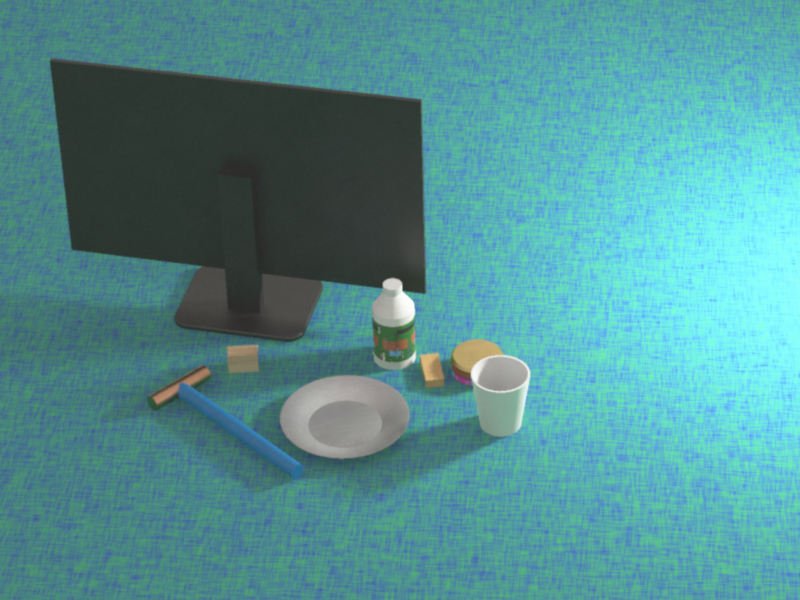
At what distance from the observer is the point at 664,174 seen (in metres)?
4.997

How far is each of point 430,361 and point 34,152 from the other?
0.946m

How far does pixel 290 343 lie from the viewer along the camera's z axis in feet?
15.236

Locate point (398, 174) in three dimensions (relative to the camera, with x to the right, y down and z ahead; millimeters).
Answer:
(-2, -197, 4490)

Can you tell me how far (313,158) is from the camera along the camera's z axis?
14.795 ft

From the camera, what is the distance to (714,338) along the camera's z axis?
4628mm

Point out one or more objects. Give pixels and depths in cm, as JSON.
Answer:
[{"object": "monitor", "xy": [243, 188], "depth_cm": 454.4}, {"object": "hammer", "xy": [221, 418], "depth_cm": 446.1}]

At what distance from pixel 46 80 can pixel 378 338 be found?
1.061 metres

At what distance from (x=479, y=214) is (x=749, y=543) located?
0.928 meters

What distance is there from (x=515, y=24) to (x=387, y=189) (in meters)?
0.981

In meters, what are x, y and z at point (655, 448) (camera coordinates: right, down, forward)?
(0.394, 0.229, 4.415)

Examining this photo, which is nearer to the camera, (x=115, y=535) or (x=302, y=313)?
(x=115, y=535)

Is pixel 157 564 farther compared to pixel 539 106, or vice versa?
pixel 539 106

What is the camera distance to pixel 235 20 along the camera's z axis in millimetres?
5434

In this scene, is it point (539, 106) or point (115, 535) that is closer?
point (115, 535)

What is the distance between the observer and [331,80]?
17.259 ft

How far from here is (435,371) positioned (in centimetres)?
455.3

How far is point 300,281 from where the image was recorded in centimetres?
475.9
